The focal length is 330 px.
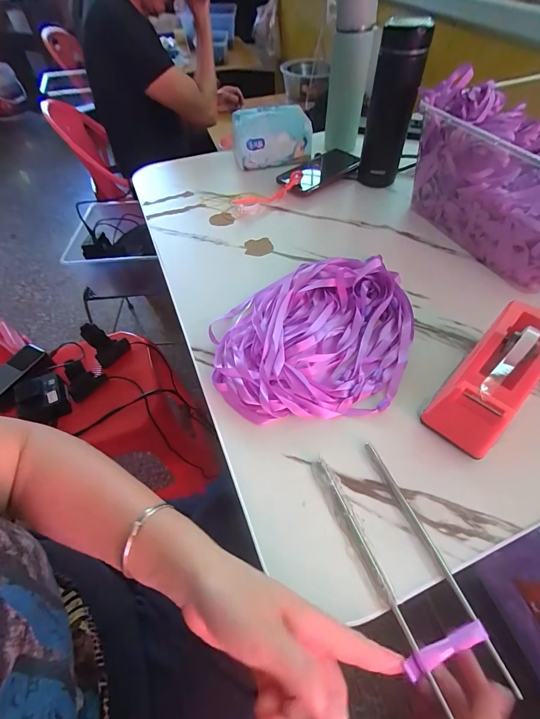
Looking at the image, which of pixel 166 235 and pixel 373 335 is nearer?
pixel 373 335

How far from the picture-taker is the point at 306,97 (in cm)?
133.8

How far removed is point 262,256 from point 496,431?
1.211 feet

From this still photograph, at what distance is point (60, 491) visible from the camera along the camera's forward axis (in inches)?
10.66

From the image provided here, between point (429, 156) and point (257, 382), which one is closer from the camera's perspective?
point (257, 382)

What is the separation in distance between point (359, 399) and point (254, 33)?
2.734m

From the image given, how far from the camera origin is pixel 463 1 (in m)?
0.803

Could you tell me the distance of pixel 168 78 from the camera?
90.9 cm

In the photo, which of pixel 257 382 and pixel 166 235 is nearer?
pixel 257 382

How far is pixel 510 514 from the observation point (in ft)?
0.928

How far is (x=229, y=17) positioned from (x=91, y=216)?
1879 mm

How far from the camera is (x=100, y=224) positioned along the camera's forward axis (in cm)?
93.2

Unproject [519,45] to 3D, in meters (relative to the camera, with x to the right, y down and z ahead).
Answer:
(0.539, -0.679, 0.717)

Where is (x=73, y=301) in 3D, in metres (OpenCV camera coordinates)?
(-0.839, -0.246, 1.416)

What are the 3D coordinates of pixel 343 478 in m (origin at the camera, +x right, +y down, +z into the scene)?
(0.067, 0.109, 0.303)

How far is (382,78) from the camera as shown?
516 millimetres

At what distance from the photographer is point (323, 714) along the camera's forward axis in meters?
0.171

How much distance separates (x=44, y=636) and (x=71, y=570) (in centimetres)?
16.2

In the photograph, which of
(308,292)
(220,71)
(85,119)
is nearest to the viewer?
(308,292)

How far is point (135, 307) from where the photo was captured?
55.05 inches

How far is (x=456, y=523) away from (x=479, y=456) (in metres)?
0.063

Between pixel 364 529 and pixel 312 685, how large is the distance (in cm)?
12.2

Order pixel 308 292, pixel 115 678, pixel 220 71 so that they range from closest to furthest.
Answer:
pixel 115 678 → pixel 308 292 → pixel 220 71
